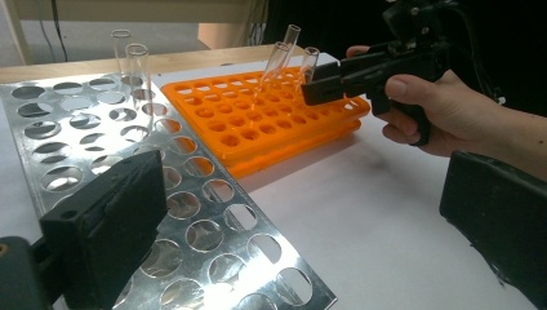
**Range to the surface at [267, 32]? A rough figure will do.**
Somewhere near 150 centimeters.

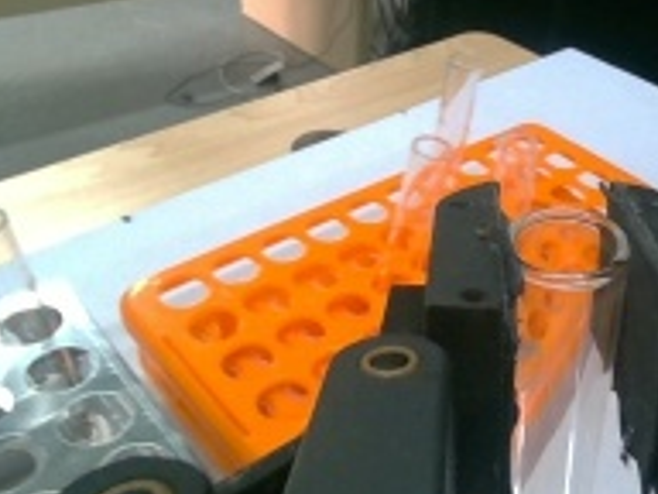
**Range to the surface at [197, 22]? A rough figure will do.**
Somewhere near 234 centimeters.

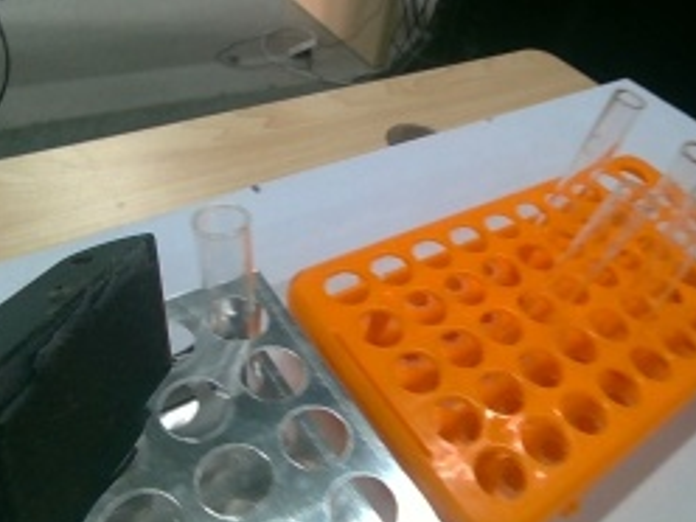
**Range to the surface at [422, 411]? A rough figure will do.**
Somewhere near 21 centimeters.

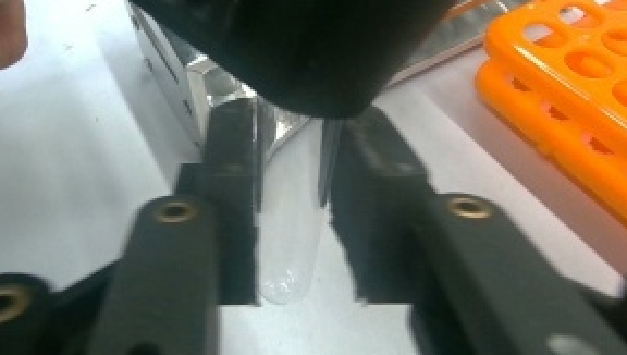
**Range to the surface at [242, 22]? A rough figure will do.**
Somewhere near 5 centimeters.

